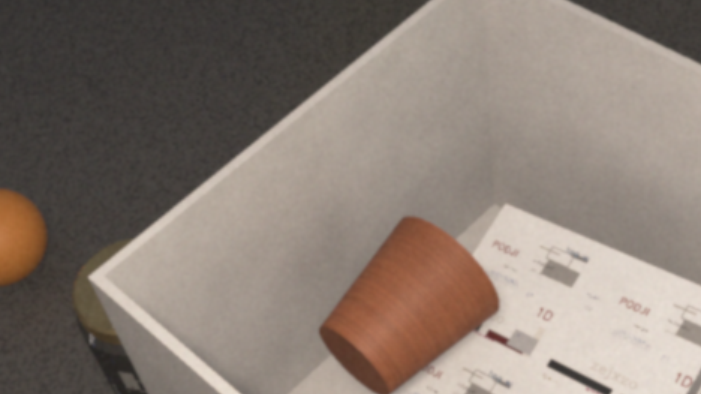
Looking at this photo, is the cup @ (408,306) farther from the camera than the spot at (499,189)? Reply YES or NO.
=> NO
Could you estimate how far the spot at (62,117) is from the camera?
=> 0.978 meters
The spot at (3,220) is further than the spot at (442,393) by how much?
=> 0.131 meters
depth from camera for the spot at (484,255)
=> 0.728 meters
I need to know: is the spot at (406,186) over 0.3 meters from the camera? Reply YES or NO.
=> YES
